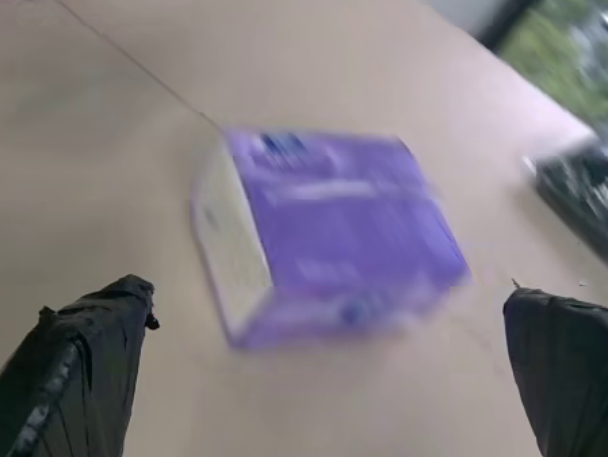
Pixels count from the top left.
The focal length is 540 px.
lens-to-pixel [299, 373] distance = 24 centimetres
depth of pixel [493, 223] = 39 centimetres
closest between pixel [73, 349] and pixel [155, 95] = Pixel [73, 349]
